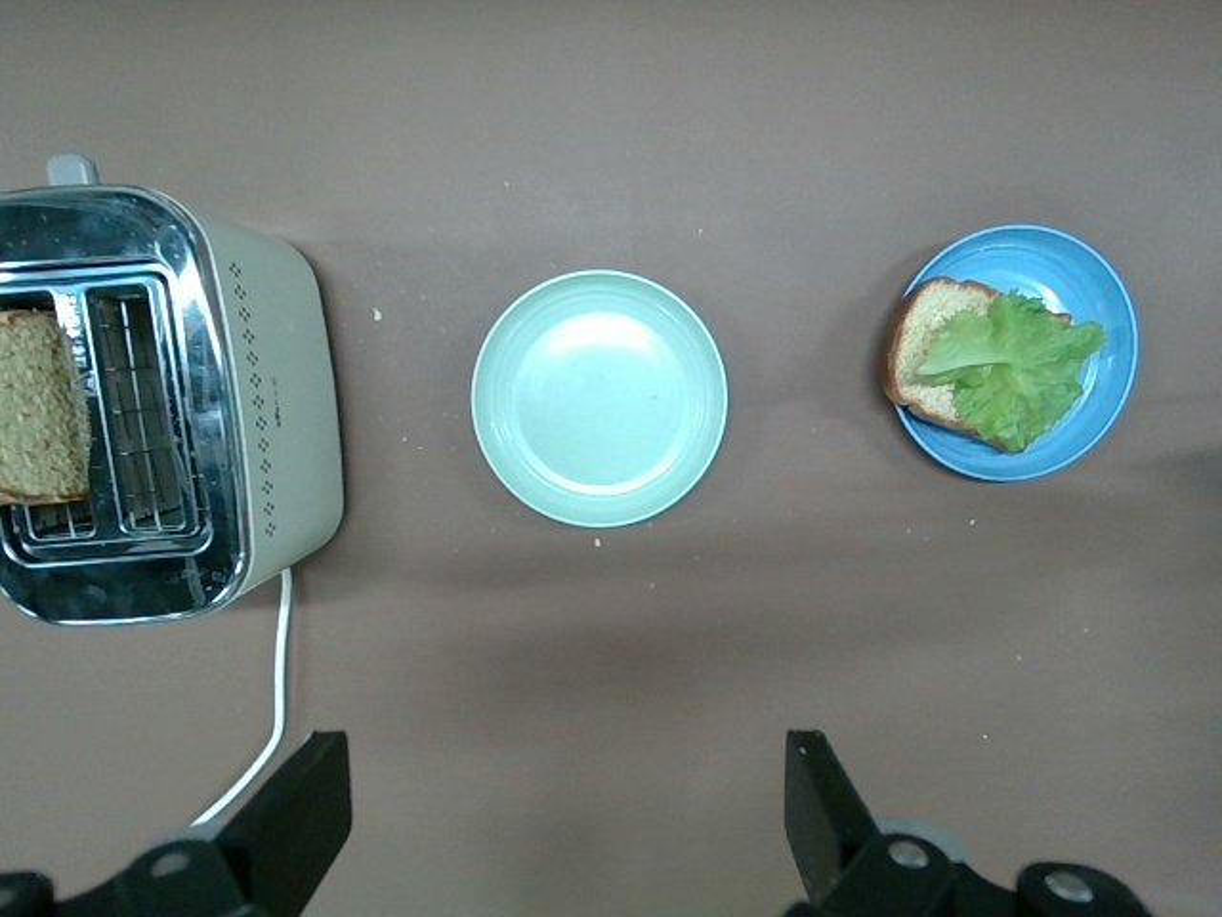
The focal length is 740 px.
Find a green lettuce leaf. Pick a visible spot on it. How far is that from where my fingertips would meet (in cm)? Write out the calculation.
Where the fingertips would meet: pixel (570, 746), depth ≈ 16.4 cm
Green lettuce leaf: pixel (1012, 362), depth ≈ 53.9 cm
Forward = object depth - fingertip depth = 53.9 - 16.4 = 37.5 cm
Right of the fingertips ≈ 30.1 cm
Down from the fingertips ≈ -13.9 cm
Straight-line distance = √(forward² + right² + down²) = √(37.5² + 30.1² + (-13.9)²) = 50.1 cm
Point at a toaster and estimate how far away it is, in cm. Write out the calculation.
Pixel: (188, 314)
Edges: (171, 199), (171, 618)
Size in pixels = 618 - 199 = 419 px
True size ≈ 23.8 cm
Depth = focal length × true size / size in pixels = 740 × 23.8 / 419 = 42.0 cm
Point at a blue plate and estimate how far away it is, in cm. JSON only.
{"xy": [1041, 262], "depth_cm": 57.8}
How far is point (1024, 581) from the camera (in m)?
0.620
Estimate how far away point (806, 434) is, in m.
0.601
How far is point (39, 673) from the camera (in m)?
0.618
